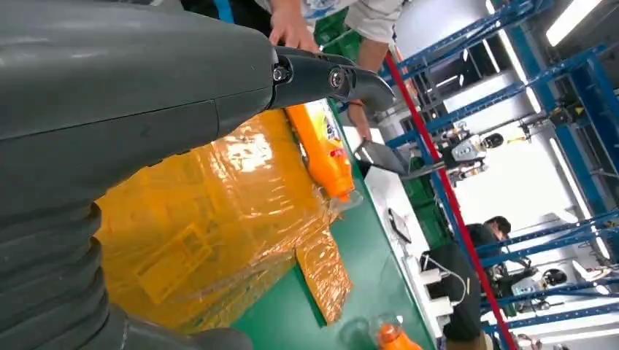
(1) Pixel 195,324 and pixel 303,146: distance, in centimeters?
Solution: Straight line: 34.8 cm.
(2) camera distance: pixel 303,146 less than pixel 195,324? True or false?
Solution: False.
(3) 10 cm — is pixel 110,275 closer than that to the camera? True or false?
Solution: False.
